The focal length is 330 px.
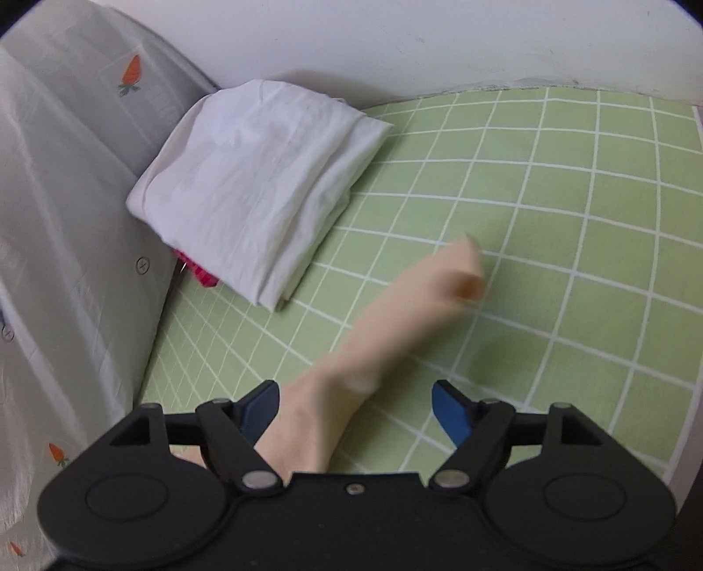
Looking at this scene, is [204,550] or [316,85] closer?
[204,550]

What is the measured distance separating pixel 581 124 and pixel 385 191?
0.17 meters

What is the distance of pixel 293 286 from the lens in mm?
280

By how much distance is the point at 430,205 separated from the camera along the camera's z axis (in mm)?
224

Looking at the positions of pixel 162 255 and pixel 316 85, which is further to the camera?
pixel 162 255

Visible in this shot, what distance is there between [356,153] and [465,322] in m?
0.18

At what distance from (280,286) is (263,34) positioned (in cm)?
29.6

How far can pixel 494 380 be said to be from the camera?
0.498 ft

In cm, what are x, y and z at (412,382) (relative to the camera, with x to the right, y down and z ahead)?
(3.0, 4.3, 18.0)

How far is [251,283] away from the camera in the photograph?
0.27 m

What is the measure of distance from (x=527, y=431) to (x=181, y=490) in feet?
0.28

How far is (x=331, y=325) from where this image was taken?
0.783ft

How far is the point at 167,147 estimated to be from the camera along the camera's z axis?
1.163 feet

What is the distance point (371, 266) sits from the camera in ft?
0.78

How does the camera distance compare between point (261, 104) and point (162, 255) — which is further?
point (162, 255)

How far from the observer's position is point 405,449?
0.17 m

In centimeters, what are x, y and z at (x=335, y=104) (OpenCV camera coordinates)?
(-2.3, -19.6, 27.4)

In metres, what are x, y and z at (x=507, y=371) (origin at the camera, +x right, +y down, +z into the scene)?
(0.074, 0.032, 0.149)

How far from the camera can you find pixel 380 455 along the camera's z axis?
0.17 metres

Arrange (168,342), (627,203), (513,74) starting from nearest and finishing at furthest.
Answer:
1. (627,203)
2. (513,74)
3. (168,342)

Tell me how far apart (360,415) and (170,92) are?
52.4 centimetres

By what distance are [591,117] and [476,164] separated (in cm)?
10.0

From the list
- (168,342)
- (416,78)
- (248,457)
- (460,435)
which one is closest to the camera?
(248,457)
